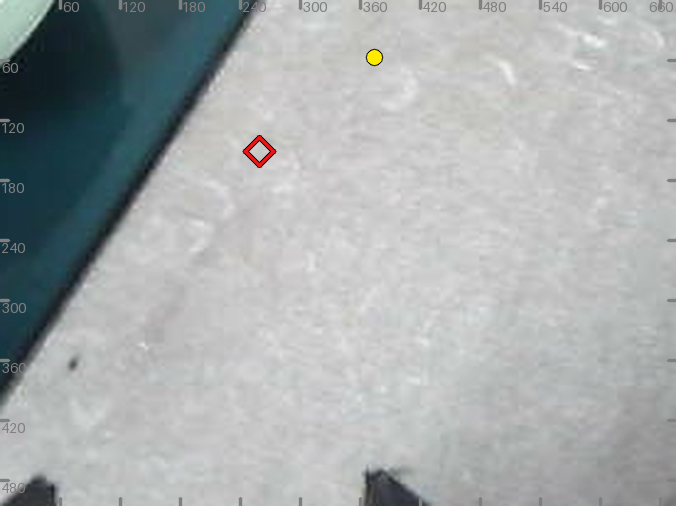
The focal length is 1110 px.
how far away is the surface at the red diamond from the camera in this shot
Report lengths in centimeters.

About 29.8 cm

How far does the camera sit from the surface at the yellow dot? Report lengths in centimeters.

About 31.6 cm

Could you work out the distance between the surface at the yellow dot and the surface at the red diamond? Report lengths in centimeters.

About 4.5 cm

